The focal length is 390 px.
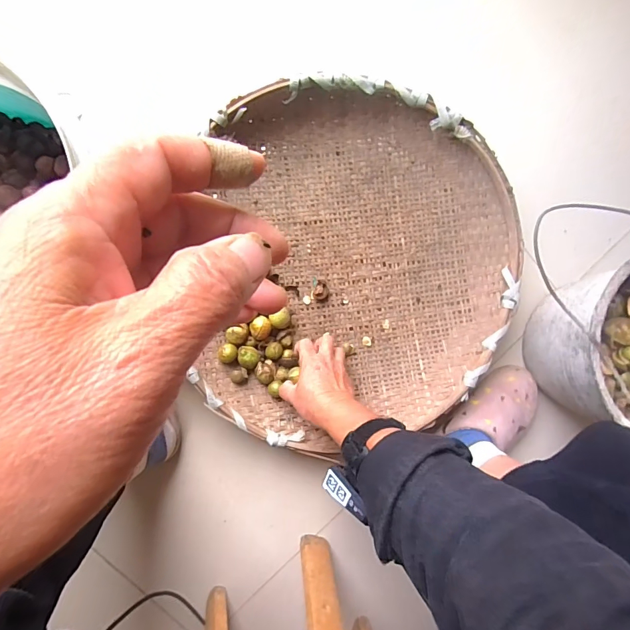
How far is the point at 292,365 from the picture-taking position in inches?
22.21

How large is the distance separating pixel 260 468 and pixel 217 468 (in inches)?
2.52

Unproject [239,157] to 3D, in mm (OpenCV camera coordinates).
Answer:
(-26, -55, 137)

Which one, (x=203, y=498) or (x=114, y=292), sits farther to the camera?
(x=203, y=498)

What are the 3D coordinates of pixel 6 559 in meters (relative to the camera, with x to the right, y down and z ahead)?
(-0.057, 0.045, 0.073)

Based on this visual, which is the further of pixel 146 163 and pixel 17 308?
pixel 146 163

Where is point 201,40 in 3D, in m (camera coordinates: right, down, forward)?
(-0.235, -0.566, 0.809)

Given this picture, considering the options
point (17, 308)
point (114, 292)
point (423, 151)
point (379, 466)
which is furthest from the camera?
point (423, 151)

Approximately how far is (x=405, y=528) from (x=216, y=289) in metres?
0.290

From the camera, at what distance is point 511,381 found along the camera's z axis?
0.596 m

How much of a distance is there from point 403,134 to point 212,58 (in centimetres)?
53.2

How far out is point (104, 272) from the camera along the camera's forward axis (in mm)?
95

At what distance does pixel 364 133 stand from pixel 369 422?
403mm

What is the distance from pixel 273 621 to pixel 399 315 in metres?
0.509

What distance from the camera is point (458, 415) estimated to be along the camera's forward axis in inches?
23.50

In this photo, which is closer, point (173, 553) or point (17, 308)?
point (17, 308)

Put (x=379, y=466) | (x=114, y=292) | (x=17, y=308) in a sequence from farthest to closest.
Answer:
(x=379, y=466) → (x=114, y=292) → (x=17, y=308)

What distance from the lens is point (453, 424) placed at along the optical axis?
0.591 meters

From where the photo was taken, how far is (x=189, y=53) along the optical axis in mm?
816

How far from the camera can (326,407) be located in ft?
1.488

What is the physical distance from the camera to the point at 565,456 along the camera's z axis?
1.424 ft

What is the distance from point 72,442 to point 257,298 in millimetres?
90

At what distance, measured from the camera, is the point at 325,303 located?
588 millimetres
